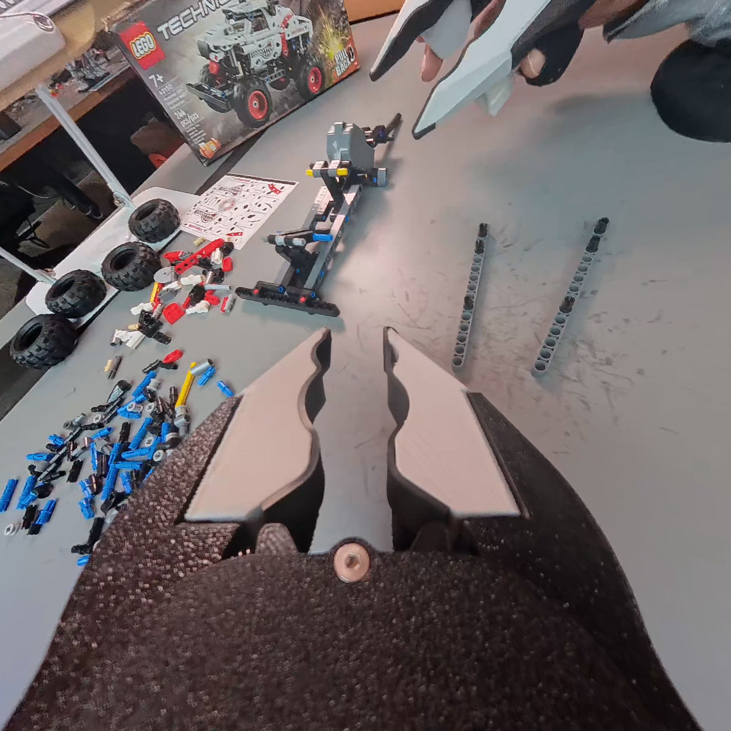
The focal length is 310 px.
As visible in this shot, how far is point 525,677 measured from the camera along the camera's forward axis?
0.040 meters

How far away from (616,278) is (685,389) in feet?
0.241

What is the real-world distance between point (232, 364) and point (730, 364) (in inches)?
11.57

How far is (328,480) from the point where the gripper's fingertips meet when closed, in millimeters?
86

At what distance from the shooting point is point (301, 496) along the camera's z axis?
6.8 centimetres

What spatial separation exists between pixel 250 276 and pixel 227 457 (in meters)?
0.249

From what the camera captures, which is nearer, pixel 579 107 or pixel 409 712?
pixel 409 712

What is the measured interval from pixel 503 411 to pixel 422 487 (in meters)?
0.115

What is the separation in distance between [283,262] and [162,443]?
177mm

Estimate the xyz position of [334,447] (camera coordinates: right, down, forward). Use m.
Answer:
(-0.018, 0.049, 0.184)

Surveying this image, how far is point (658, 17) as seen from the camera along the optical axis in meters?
0.205

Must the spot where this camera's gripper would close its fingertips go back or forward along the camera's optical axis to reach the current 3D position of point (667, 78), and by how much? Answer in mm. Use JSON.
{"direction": "forward", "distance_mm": 78}

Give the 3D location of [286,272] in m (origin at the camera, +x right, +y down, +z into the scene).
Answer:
(-0.067, -0.079, 0.259)

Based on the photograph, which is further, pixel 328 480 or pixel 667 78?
pixel 667 78

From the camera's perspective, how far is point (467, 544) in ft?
0.206

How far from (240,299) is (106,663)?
0.871 feet

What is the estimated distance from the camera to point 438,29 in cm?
21.6

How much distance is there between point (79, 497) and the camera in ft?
0.721

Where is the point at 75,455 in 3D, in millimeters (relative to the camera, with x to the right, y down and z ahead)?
(-223, 70, 236)

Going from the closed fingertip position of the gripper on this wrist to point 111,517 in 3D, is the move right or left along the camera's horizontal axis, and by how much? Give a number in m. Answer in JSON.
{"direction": "left", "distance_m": 0.163}

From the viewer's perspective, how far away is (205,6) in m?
0.334

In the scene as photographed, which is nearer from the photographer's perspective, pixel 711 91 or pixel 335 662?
pixel 335 662

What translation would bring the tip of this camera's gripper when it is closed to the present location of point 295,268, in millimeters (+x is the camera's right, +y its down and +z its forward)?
(-59, -67, 105)

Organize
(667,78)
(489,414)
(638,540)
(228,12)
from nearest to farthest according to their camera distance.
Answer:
(489,414) < (638,540) < (667,78) < (228,12)

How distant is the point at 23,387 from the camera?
303 mm

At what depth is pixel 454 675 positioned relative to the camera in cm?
4.0

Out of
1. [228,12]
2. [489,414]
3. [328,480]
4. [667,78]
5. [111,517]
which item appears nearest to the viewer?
[489,414]
